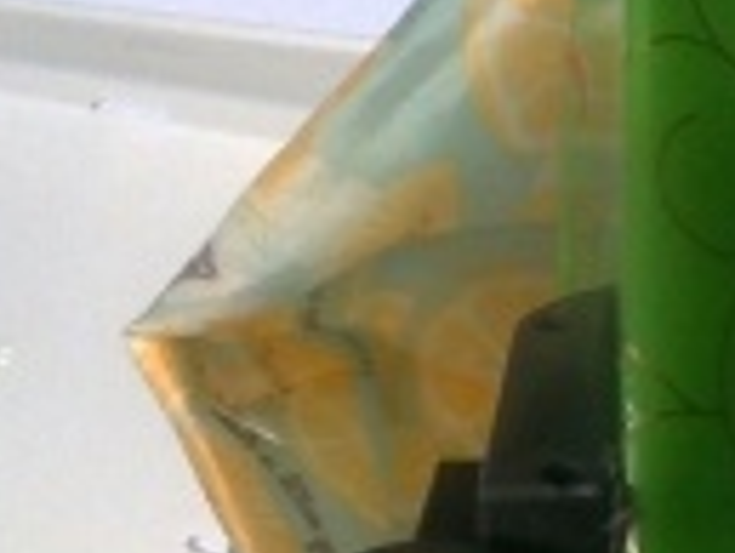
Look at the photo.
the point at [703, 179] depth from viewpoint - 3.0 in
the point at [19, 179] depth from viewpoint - 17.5 in
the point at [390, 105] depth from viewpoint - 7.5 in
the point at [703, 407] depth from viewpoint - 3.0 in
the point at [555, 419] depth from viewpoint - 3.4 in
